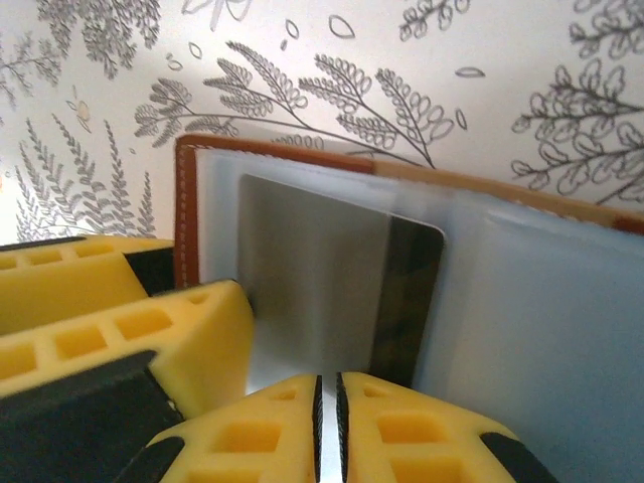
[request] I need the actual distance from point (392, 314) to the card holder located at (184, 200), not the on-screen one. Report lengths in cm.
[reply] approx 6.6 centimeters
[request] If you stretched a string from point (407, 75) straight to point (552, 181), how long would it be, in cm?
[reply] ~3.3 centimeters
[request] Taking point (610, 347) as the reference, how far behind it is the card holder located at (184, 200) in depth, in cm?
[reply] Around 4.5 centimeters deeper.
